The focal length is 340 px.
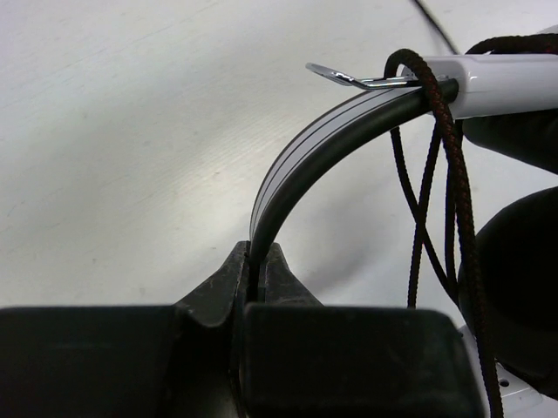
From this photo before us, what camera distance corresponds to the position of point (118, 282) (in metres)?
0.278

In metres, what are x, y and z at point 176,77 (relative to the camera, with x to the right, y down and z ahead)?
(-0.084, -0.119, 0.300)

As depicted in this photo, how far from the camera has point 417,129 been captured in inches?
13.72

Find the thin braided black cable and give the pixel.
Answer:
(453, 174)

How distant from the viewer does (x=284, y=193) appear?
108mm

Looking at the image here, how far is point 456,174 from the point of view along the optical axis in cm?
9.5

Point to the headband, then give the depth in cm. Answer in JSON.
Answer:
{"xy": [323, 144], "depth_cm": 10.4}

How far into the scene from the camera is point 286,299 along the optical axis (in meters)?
0.084

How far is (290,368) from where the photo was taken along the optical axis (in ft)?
0.101

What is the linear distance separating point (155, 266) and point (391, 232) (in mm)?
222

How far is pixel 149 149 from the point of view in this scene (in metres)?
0.291

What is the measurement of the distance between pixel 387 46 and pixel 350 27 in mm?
44

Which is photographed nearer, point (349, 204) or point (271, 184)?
point (271, 184)

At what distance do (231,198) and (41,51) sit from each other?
196mm

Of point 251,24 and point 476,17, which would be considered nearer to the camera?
point 251,24

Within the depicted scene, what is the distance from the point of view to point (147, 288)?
0.282m

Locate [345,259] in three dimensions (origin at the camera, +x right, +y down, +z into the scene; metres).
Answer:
(0.069, 0.044, 0.322)

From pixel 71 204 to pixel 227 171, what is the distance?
13.0cm

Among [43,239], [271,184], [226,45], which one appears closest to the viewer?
[271,184]
